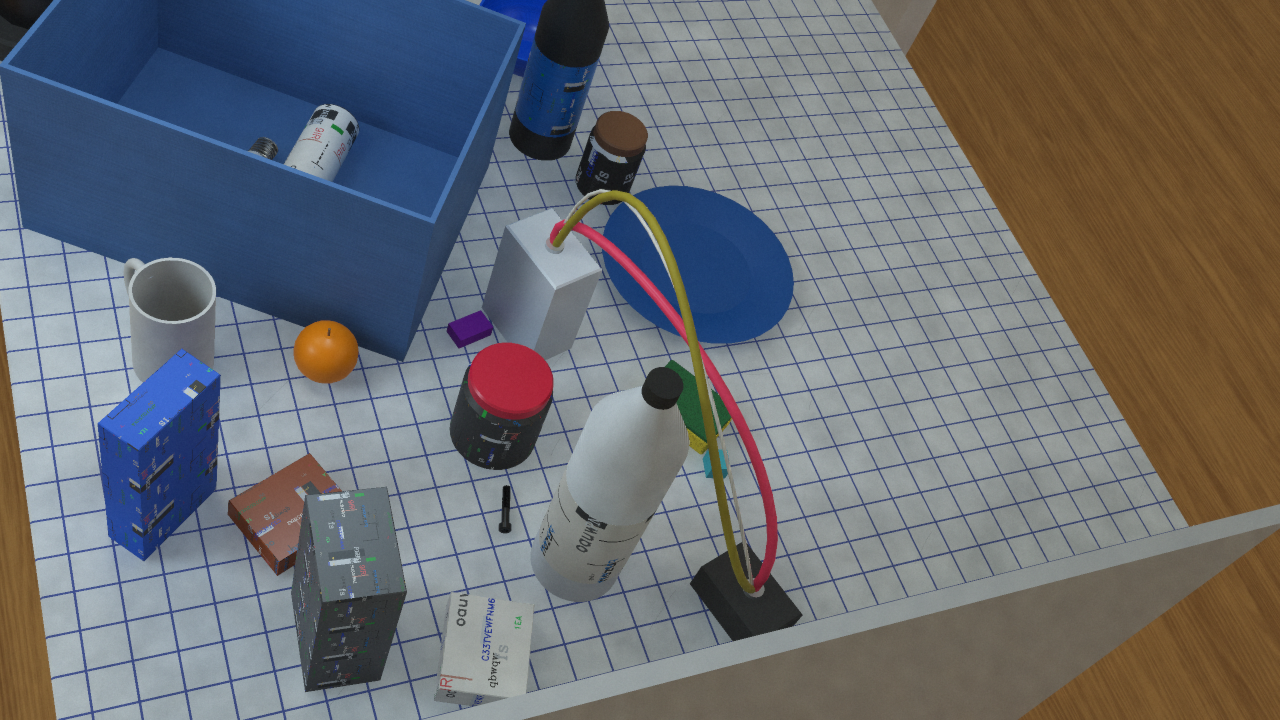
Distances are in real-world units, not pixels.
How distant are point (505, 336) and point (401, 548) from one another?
27.2 centimetres

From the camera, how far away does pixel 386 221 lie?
1.214 meters

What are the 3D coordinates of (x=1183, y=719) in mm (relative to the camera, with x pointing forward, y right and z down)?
(2427, 982, 649)

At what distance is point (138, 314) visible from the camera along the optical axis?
47.15 inches

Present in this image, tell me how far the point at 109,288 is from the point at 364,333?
0.253 meters

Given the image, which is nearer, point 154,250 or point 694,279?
point 154,250

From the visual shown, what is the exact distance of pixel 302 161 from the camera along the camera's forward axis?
1417 mm

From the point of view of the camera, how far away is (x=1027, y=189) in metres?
3.160

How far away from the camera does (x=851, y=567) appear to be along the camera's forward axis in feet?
4.523

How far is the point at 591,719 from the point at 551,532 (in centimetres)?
17.2

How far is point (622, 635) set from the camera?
1.266 m

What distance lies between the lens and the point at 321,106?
147.8 cm

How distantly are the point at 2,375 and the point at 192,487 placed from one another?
120.2 centimetres

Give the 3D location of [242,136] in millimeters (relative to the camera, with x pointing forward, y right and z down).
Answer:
(1484, -439, -247)

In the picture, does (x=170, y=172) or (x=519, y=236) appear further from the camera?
(x=519, y=236)

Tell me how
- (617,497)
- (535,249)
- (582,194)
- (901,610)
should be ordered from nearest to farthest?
(617,497), (901,610), (535,249), (582,194)

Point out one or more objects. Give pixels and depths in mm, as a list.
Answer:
- jar (501, 406): 1247 mm
- bottle (611, 488): 1107 mm

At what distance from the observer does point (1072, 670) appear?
1714mm
